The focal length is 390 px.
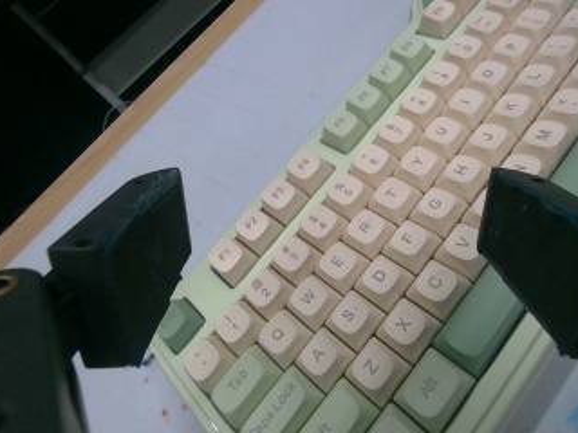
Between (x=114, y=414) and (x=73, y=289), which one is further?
(x=114, y=414)

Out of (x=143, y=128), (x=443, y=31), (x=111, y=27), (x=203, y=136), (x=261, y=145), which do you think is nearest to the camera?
(x=443, y=31)

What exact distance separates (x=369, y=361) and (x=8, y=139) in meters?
1.63

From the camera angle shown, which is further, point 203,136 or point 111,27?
point 111,27

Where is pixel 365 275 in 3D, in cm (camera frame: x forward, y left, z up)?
(15.4, -3.1, -2.3)

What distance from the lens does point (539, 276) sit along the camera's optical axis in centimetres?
7.8

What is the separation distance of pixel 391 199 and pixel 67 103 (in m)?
1.57

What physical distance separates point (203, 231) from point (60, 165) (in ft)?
4.91

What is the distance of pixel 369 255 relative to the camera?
16.2 cm

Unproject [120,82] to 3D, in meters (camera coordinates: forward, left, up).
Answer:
(1.504, 0.630, 0.505)

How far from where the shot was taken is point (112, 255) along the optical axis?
7.0cm

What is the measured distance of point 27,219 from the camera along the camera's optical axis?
1.315 feet

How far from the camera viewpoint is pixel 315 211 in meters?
0.18

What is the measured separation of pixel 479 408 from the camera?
121 millimetres

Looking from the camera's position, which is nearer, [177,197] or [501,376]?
[177,197]

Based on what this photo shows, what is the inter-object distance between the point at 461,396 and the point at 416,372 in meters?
0.02

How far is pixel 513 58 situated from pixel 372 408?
6.55 inches

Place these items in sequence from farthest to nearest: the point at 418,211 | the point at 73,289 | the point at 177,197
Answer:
the point at 418,211 → the point at 177,197 → the point at 73,289

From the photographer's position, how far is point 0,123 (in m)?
1.36

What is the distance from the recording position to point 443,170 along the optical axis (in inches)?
6.59

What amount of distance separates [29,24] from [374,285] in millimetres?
1548

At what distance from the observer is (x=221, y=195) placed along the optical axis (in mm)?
266

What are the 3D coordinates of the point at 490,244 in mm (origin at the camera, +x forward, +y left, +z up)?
(94, -50, -7)
